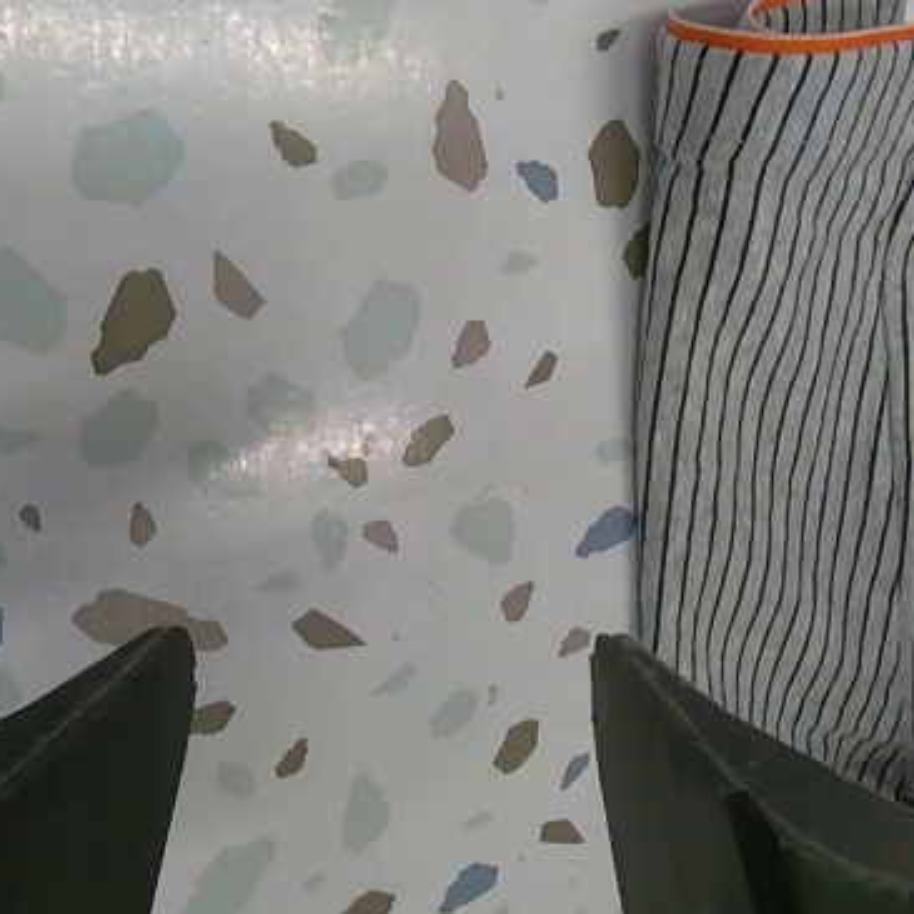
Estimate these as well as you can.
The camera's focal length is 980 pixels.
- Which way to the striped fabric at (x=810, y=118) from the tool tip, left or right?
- Right
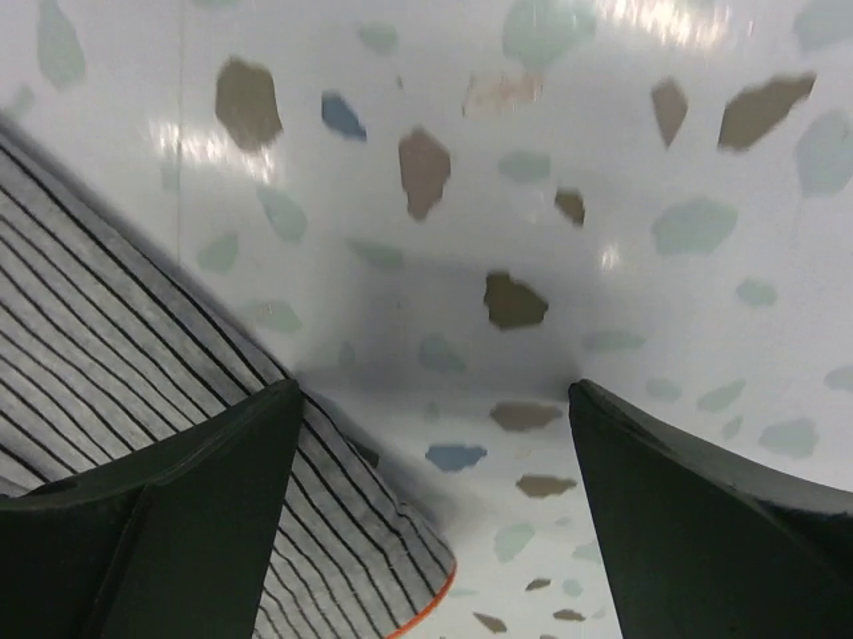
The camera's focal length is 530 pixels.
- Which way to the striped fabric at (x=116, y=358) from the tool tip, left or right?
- Left
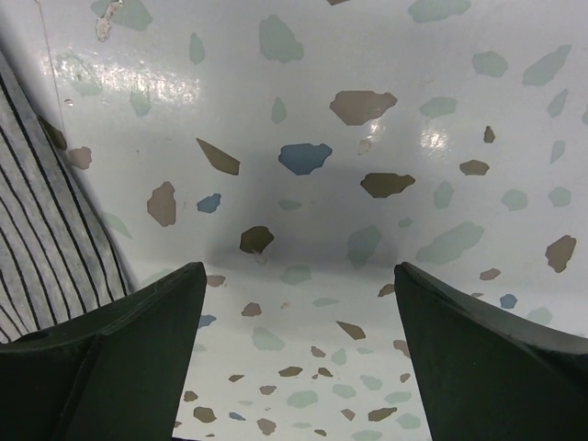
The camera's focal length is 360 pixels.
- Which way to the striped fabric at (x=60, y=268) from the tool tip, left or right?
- Left
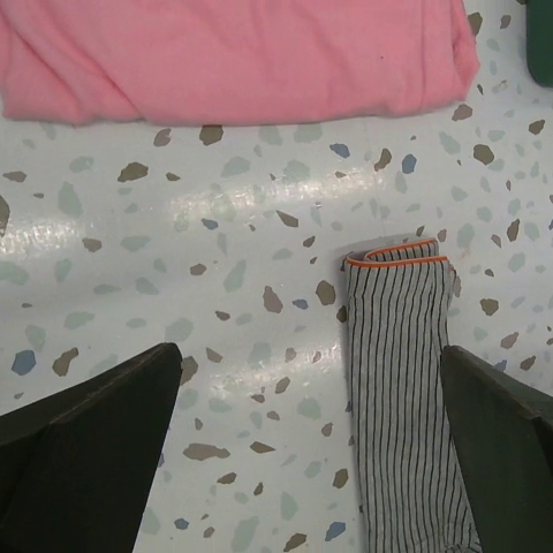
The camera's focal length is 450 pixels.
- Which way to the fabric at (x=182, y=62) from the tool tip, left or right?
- Left
